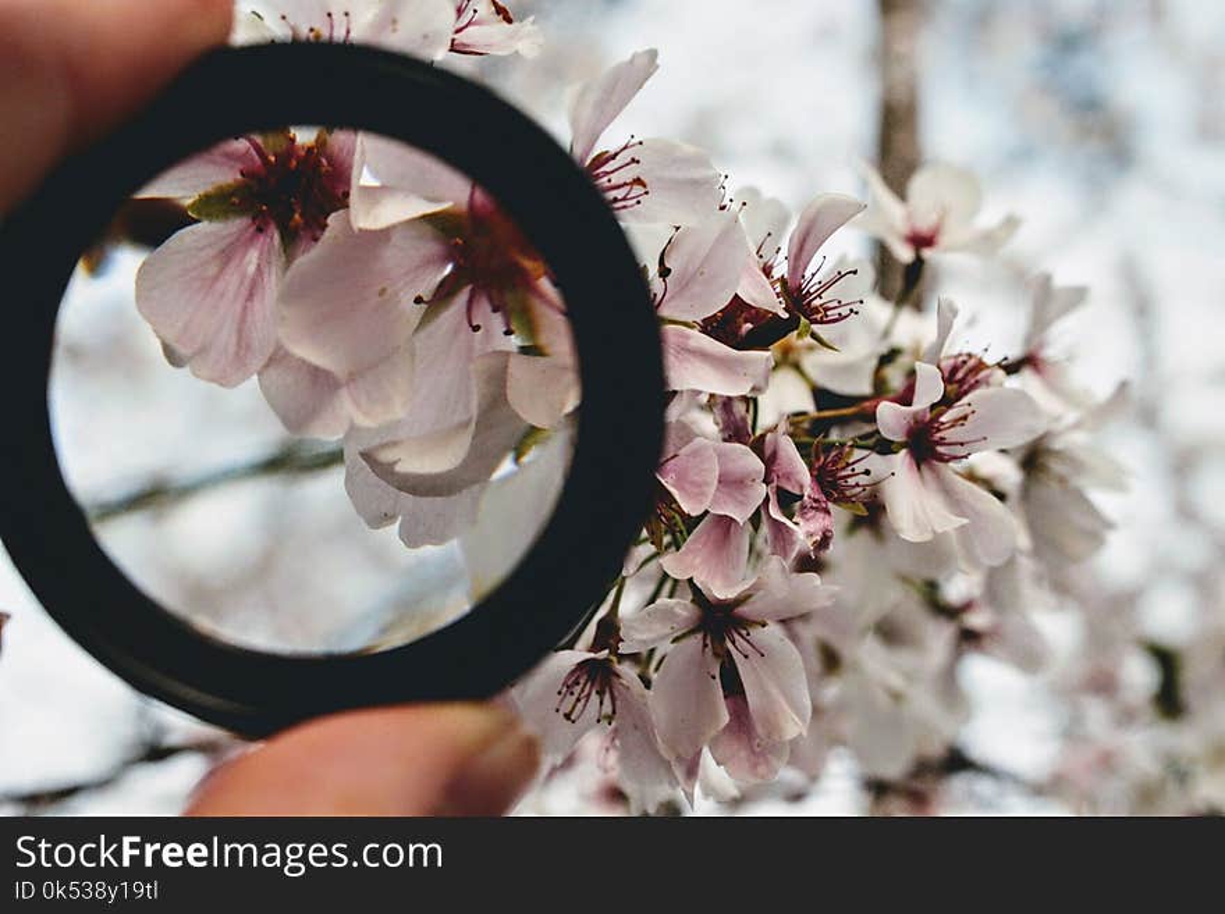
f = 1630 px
Please report the distance between the lens and the cherry blossom flower seen at [240, 245].
15.5 cm

What's the distance to pixel [18, 386] from the camera position?
14.1 cm

depth of the pink flower petal seen at [359, 294]
14.9 cm

